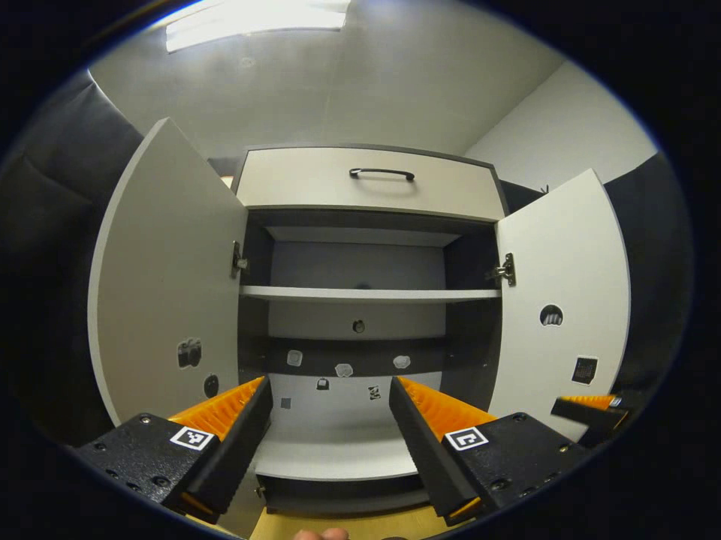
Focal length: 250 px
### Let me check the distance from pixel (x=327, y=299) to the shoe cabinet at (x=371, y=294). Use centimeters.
Approximately 8.1 centimeters.

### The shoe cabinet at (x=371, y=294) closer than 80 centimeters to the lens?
yes

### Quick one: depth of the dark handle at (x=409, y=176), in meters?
That's 0.393 meters.

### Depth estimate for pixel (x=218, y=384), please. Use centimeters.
Around 24.3 centimeters.

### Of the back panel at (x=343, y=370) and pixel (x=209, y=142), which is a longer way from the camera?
Farther: pixel (x=209, y=142)

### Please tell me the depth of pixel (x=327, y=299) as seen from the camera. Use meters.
Close to 0.413 meters.

